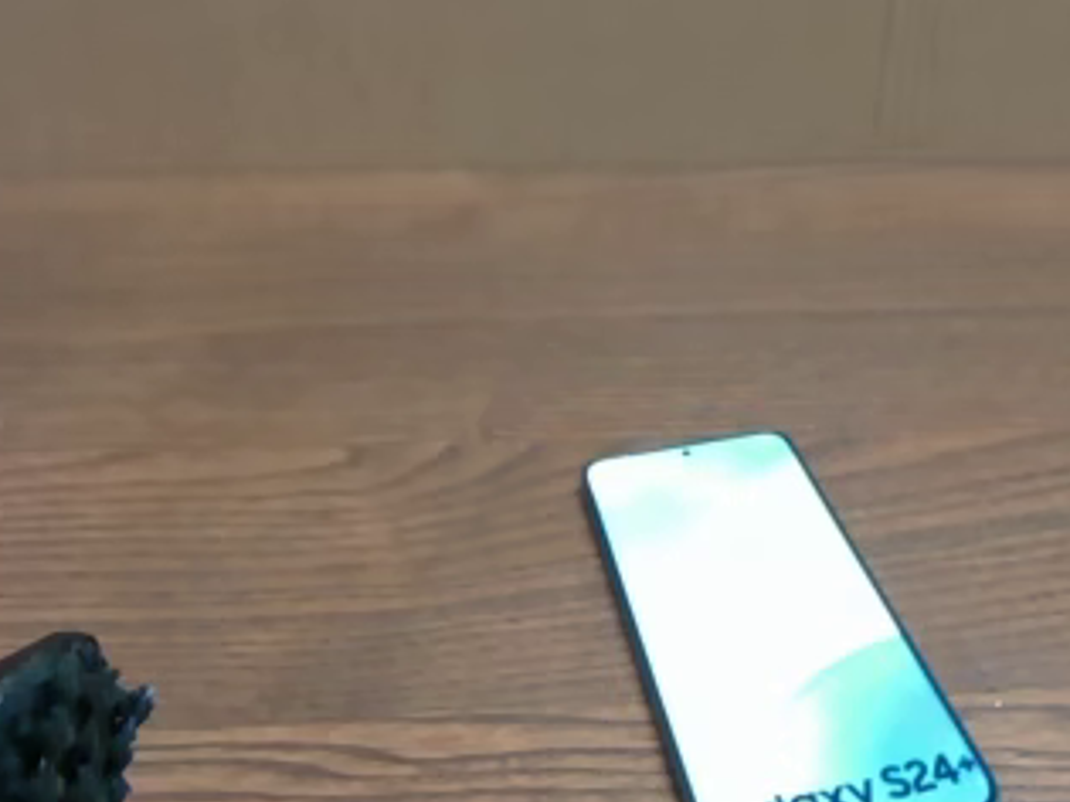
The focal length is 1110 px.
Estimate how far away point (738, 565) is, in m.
0.334
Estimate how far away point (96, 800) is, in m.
0.092
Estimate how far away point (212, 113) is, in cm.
59.6
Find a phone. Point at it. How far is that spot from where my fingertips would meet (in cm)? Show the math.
Where the fingertips would meet: at (648, 695), depth ≈ 9.5 cm
Phone: at (833, 776), depth ≈ 27.1 cm
Forward = object depth - fingertip depth = 27.1 - 9.5 = 17.6 cm
Right of the fingertips ≈ 4.4 cm
Down from the fingertips ≈ 8.2 cm
Straight-line distance = sqrt(forward^2 + right^2 + down^2) = sqrt(17.6^2 + 4.4^2 + 8.2^2) = 19.9 cm
